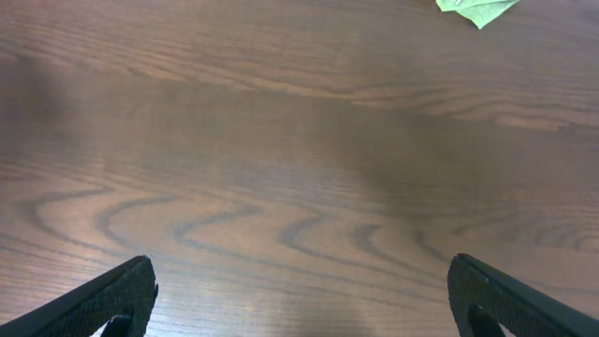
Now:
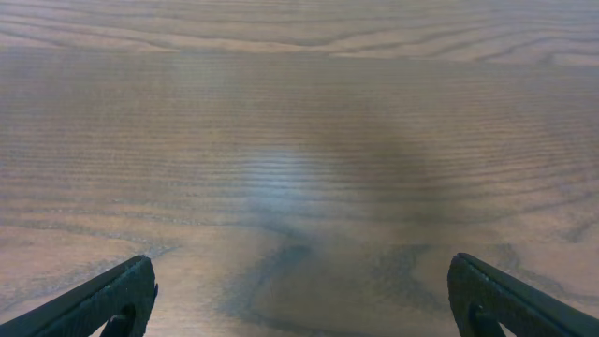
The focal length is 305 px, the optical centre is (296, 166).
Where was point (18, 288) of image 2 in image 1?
[190, 220]
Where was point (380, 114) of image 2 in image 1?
[372, 148]
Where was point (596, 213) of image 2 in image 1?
[476, 222]
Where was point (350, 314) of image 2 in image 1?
[335, 252]
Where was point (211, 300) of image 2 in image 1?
[273, 237]
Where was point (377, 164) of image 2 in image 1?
[364, 179]
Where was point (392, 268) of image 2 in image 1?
[359, 234]
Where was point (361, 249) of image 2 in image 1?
[346, 224]
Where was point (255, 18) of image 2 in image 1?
[306, 67]
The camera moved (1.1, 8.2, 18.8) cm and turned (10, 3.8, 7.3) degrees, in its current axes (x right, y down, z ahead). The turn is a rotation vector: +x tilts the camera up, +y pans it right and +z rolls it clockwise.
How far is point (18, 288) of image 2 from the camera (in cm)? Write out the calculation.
In image 1: (190, 220)
Lens distortion: small
Without the rotation = (190, 220) rotated by (-10, -3.8, -7.3) degrees = (172, 295)
Parallax in x = 172 - 18 = 154 px
Pixels from centre = 172 - 296 = -124 px
Depth = (focal length * move right - pixels from centre * move ahead) / parallax = (305 * 1.1 - (-124) * 18.8) / 154 = (335.5 - (-2331.2)) / 154 = 2666.7 / 154 = 17.3 cm
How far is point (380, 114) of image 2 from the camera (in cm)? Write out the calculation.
In image 1: (372, 148)
Lens distortion: small
Without the rotation = (372, 148) rotated by (-10, -3.8, -7.3) degrees = (352, 193)
Parallax in y = 193 - 114 = 79 px
Pixels from centre = 193 - 166 = 27 px
Depth = (focal length * move down - pixels from centre * move ahead) / parallax = (305 * 8.2 - 27 * 18.8) / 79 = (2501 - 507.6) / 79 = 1993.4 / 79 = 25.2 cm
